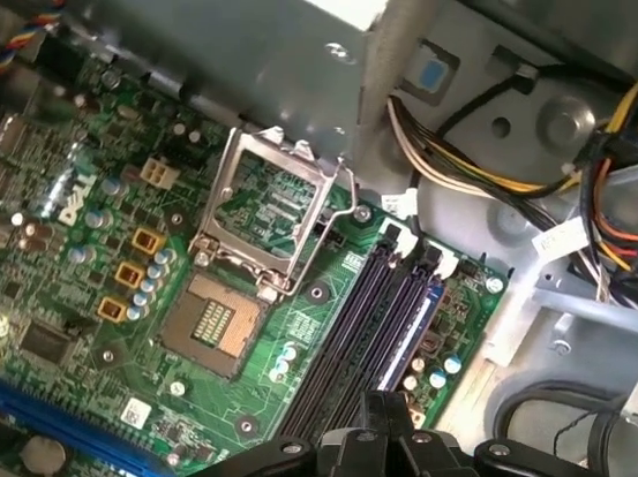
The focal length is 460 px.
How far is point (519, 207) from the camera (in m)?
0.215
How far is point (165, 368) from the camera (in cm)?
22.1
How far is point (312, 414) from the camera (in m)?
0.220
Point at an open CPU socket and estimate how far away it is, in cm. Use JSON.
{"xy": [212, 323], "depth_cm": 21.9}
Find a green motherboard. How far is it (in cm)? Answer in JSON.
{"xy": [85, 380], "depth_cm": 22.1}
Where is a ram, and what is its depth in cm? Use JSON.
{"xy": [411, 327], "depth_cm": 20.3}
